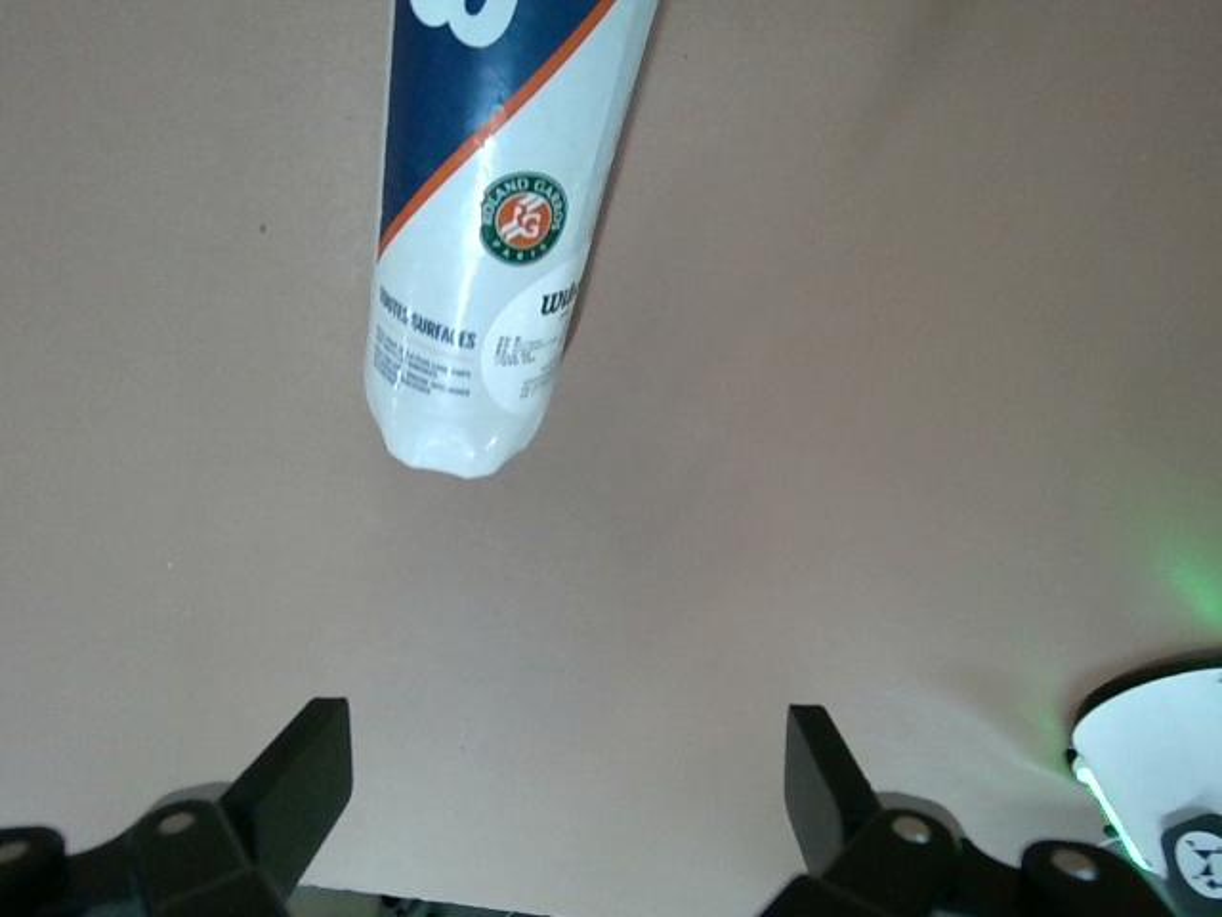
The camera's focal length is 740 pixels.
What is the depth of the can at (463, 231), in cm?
23.8
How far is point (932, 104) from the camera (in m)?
0.27
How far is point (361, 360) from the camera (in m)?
0.34
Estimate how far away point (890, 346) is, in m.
0.34
